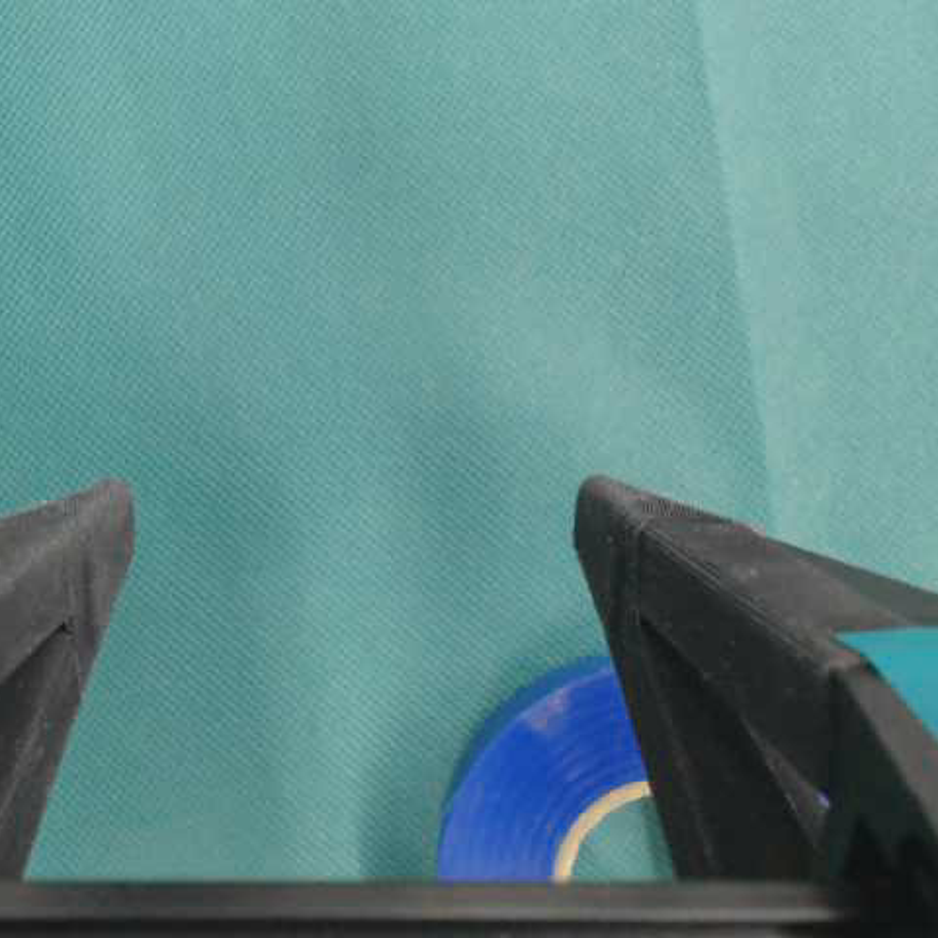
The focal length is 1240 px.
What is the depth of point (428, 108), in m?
0.230
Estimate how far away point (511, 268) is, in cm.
22.8
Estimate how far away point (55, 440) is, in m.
0.231
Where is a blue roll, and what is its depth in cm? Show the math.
Position in the image: (552, 763)
Edge pixels: (483, 729), (587, 830)
Size in pixels = sqrt((587 - 483)^2 + (830 - 729)^2) = 145 px
Real size ≈ 2.3 cm
Distance = focal length * real size / size in pixels = 1240 * 2.3 / 145 = 19.7 cm
